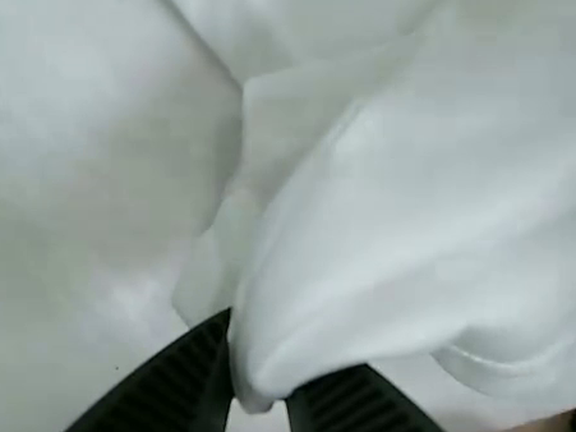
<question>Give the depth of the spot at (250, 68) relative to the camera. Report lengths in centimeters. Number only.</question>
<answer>14.0</answer>
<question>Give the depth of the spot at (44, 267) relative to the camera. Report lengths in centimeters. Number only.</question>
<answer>16.1</answer>
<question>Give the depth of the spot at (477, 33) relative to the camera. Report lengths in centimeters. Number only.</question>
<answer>13.2</answer>
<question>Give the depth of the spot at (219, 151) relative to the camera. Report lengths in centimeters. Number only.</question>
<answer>14.9</answer>
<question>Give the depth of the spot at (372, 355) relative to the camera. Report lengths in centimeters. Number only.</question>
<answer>11.9</answer>
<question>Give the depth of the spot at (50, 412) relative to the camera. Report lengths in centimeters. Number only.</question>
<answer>18.4</answer>
